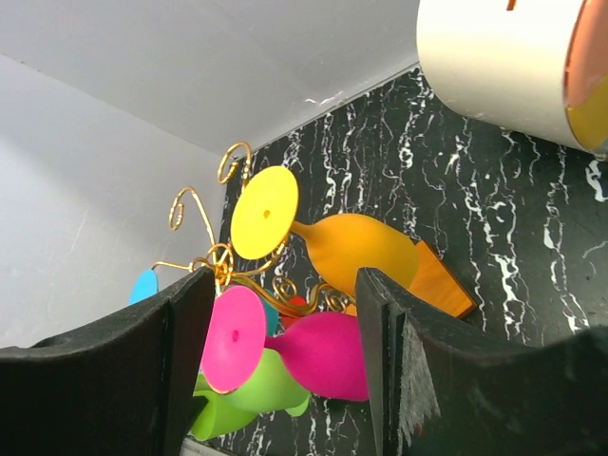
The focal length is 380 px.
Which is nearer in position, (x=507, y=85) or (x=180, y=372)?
(x=180, y=372)

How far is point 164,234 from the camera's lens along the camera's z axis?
36.45 inches

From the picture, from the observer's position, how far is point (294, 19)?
2.125ft

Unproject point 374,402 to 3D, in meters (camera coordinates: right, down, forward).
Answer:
(0.022, 0.053, 0.115)

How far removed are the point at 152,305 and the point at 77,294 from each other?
0.81 metres

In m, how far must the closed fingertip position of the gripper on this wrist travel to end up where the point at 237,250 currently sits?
0.14

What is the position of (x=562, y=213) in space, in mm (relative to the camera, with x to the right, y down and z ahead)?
(310, -22, 444)

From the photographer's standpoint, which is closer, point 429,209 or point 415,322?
point 415,322

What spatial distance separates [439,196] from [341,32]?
0.35 metres

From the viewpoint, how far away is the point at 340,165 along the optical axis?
745 mm

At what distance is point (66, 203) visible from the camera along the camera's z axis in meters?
0.78

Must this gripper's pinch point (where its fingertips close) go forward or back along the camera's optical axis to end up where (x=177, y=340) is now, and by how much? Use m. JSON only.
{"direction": "back", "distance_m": 0.049}

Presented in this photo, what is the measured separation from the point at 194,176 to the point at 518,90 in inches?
33.08

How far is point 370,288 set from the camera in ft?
0.40

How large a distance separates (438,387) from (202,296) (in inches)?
3.41

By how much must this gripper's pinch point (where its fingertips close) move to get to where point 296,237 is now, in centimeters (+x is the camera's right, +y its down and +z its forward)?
(-0.8, -0.4, 62.9)

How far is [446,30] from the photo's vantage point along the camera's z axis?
36.6cm

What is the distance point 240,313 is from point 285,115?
701 mm

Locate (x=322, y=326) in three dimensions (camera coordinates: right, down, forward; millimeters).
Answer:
(15, 82, 324)

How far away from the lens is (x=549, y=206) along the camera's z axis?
45.7cm

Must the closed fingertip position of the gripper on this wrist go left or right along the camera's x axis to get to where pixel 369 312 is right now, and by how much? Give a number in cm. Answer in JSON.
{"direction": "right", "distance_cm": 2.9}

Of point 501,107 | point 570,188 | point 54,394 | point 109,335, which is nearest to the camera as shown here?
point 54,394

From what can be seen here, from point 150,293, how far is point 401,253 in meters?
0.27

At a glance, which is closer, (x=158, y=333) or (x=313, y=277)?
(x=158, y=333)

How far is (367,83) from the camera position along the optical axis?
29.52 inches

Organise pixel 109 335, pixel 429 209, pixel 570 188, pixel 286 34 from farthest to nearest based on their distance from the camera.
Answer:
pixel 286 34
pixel 429 209
pixel 570 188
pixel 109 335

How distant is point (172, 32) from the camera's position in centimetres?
69.2
